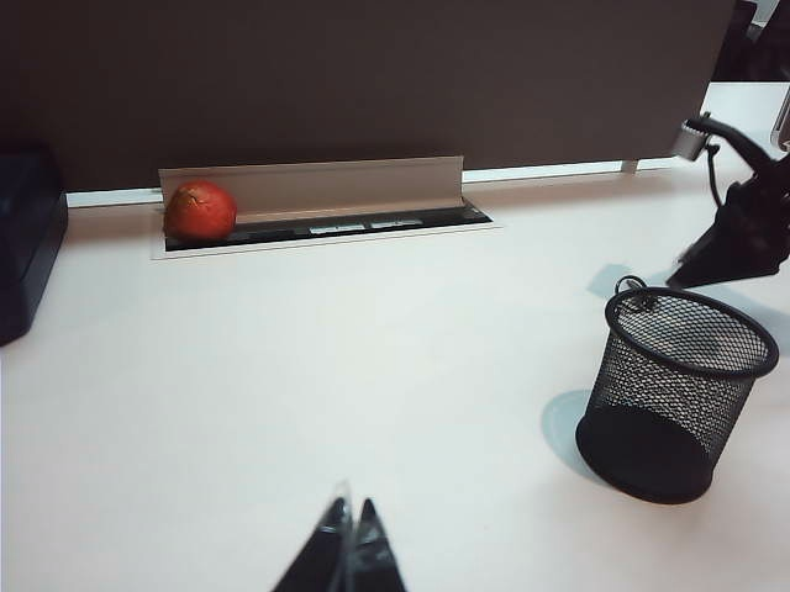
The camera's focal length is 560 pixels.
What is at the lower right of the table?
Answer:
It is a black wire mesh cup, like a pen holder.
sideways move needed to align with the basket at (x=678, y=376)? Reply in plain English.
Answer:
The left-right offset of the basket at (x=678, y=376) with respect to the end effector is 14.5 cm right.
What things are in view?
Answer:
A white table, a round red fruit-like object, a black mesh cup, an open slot in the tabletop, a dark panel, a dark object at the left edge, and black gripper parts.
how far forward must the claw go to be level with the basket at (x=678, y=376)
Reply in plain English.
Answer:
The forward distance from the fingertips along the gripper's pointing direction to the basket at (x=678, y=376) is 16.5 cm.
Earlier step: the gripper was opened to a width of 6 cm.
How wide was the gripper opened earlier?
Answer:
6 cm
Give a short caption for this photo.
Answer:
Robot grippers over a white table
